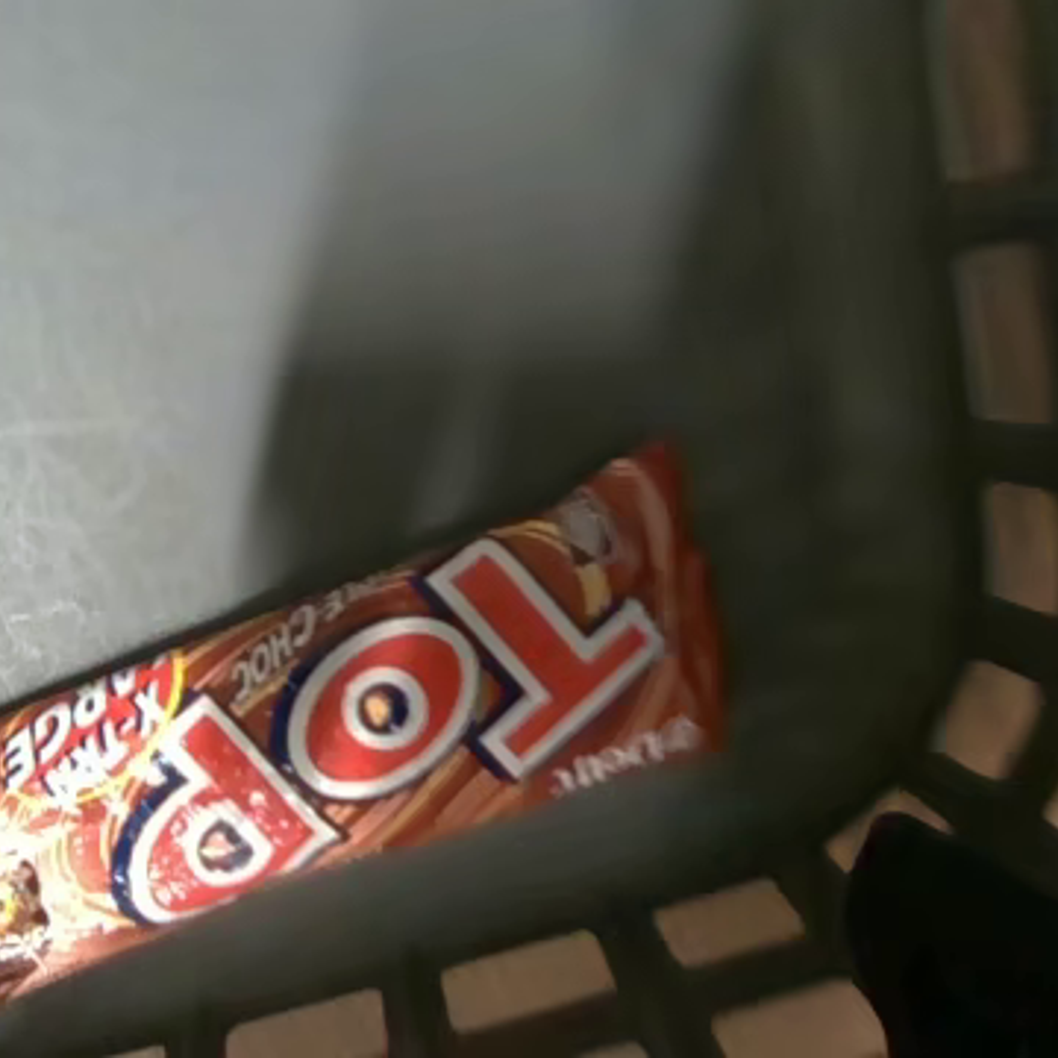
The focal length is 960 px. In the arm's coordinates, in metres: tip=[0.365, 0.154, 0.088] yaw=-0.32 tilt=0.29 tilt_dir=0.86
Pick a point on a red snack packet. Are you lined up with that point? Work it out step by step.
Red snack packet: at (495, 674)
Where the gripper would land: (341, 673)
Offset right in the image ≈ 0.025 m
Offset up in the image ≈ 0.000 m
Image right, in the arm's axes = (cos(yaw), sin(yaw)) = (cos(-0.32), sin(-0.32)) = (0.949, -0.315)
Image up, in the arm's axes = (-sin(yaw), cos(yaw)) = (0.315, 0.949)
Move = offset right × image right + offset up × image up = 0.025 × (0.949, -0.315) + 0.000 × (0.315, 0.949) = (0.024, -0.008) m
New position = tip + move = (0.365, 0.154) + (0.024, -0.008) = (0.389, 0.146) m
Length of the move = √(0.024² + (-0.008)²) = 0.025 m
Lined up (within 0.02 m)? 0.025 ≥ 0.02, so no
